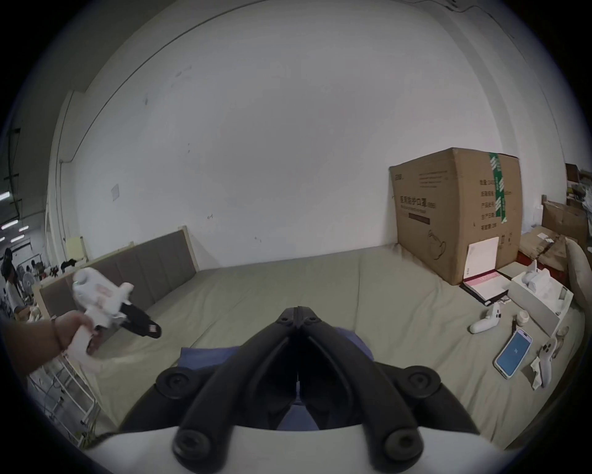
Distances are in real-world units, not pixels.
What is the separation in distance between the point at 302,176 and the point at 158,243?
40.42 inches

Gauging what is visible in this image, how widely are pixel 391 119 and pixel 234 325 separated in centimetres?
140.2

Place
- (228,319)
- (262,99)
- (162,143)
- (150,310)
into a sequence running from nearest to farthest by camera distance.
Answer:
(228,319) → (150,310) → (262,99) → (162,143)

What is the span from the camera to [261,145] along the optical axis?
101.3 cm

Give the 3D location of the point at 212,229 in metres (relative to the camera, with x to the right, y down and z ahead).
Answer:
(-0.614, -0.057, 1.191)

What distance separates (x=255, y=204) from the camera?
1.111m

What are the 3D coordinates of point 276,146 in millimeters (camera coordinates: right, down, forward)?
(-123, -571, 1007)

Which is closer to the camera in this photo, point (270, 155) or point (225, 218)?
point (270, 155)

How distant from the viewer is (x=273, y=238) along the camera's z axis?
3.775ft

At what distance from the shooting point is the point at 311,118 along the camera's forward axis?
0.939m

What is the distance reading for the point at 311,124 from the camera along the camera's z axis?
94.9cm

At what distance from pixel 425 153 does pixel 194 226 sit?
1.743 metres

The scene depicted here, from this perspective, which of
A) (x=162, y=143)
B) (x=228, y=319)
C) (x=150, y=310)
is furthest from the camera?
(x=162, y=143)

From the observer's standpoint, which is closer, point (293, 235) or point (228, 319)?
point (228, 319)

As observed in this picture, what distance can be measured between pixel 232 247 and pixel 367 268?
0.903m

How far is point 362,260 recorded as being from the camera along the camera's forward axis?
892 mm

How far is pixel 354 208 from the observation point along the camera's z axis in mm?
1046

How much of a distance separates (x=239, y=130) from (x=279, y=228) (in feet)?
2.380

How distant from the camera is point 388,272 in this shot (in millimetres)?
705

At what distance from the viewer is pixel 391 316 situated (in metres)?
0.441

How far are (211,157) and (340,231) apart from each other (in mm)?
1026

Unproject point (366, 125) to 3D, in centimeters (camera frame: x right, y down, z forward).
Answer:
(44.6, -70.8, 90.3)
